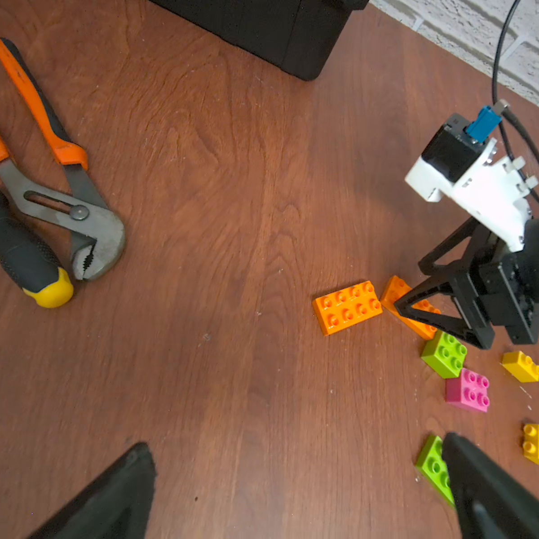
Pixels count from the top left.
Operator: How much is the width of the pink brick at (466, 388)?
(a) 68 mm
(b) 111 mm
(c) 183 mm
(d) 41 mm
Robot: (d)
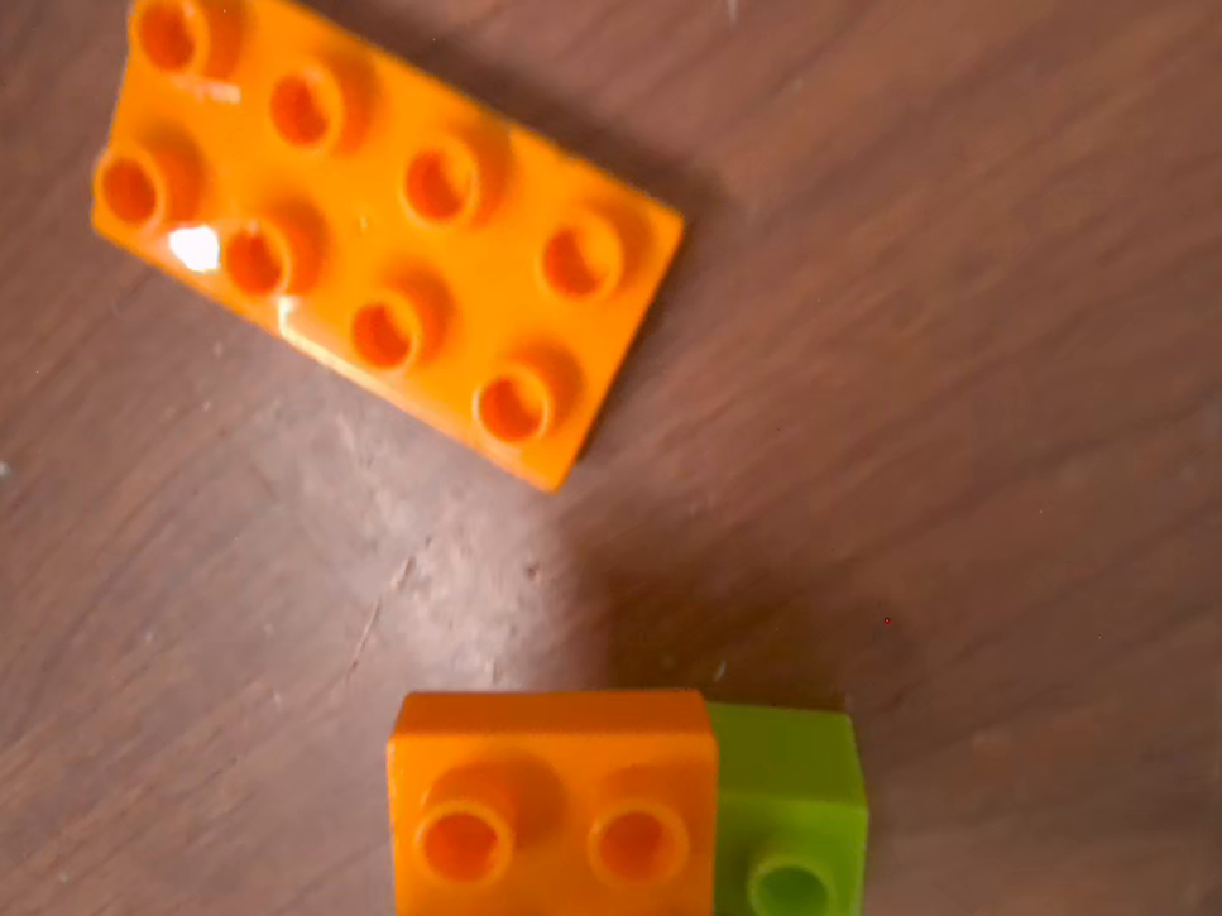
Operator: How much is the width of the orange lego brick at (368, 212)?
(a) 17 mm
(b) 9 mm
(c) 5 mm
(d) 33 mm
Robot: (d)
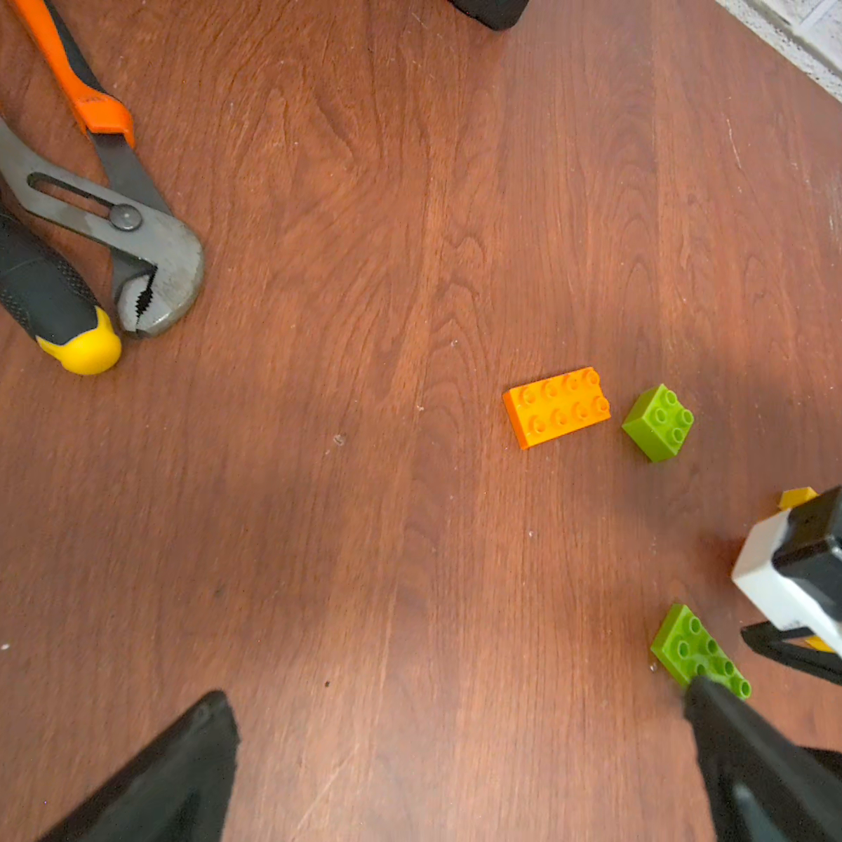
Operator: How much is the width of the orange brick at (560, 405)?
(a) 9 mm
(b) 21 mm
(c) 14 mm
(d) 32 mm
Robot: (d)
